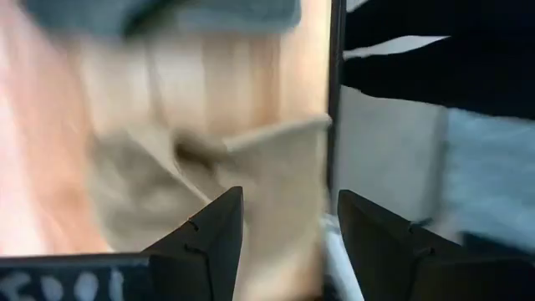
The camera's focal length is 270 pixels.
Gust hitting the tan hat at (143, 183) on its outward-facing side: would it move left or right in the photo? Right.
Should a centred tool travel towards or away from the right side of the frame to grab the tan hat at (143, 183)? Away from.
